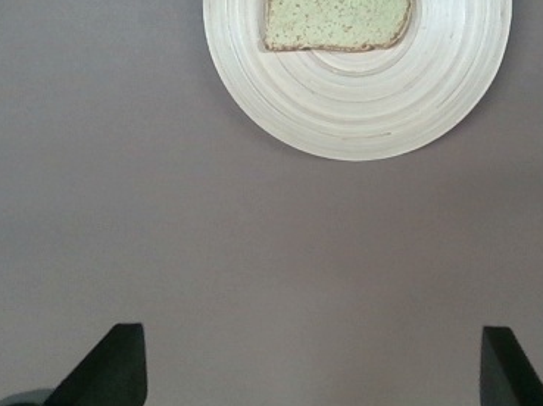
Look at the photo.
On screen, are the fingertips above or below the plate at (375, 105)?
In the picture, the fingertips are below the plate at (375, 105).
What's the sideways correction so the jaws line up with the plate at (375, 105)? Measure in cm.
The left/right gap between the gripper fingers and the plate at (375, 105) measures 3.7 cm right.
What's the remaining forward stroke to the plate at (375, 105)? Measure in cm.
The along-axis distance from the fingertips to the plate at (375, 105) works out to 43.5 cm.
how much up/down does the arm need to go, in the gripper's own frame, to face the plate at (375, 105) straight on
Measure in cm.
From the hand camera's perspective, the plate at (375, 105) is offset from the gripper centerline by 6.5 cm up.
